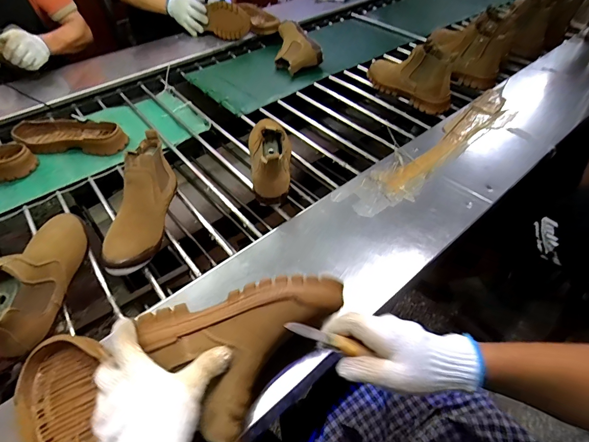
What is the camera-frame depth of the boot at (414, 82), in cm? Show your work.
Opposite edges: (367, 75), (451, 75)
Real span parallel to the image plane ≈ 25.0 cm
Span in the image = 451 − 367 = 84 px
Focal length ≈ 340 px
Depth = focal length × real span ÷ span in the image = 340 × 25.0 ÷ 84 = 101.2 cm
